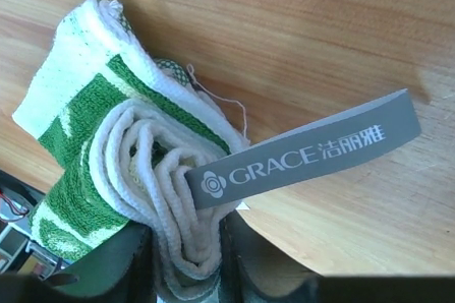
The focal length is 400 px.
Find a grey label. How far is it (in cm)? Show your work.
Pixel: (331, 144)
Edges: (193, 195), (415, 114)
Size in pixels = sqrt((415 - 193)^2 + (195 - 114)^2) = 236 px
Physical size ≈ 5.8 cm
Depth = focal length * physical size / size in pixels = 400 * 5.8 / 236 = 9.8 cm
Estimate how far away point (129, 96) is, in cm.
11.8
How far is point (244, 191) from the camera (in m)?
0.106
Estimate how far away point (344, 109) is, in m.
0.099
